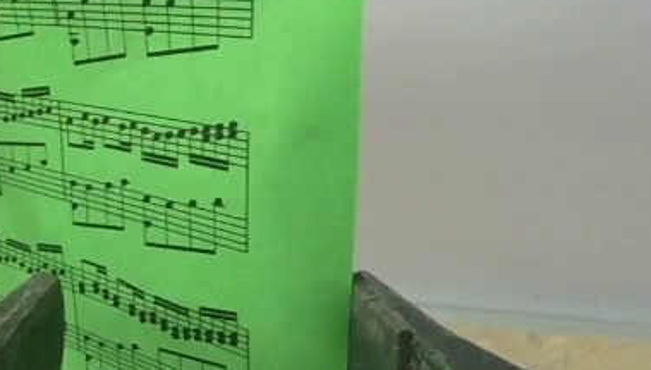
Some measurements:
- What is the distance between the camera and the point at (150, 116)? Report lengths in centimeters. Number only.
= 14.2
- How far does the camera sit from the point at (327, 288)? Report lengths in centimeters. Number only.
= 13.6
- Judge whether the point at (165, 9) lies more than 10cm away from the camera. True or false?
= True.
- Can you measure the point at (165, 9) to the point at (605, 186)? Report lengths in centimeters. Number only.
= 58.8
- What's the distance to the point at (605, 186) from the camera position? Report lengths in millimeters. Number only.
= 662
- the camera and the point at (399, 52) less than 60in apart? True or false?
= True.
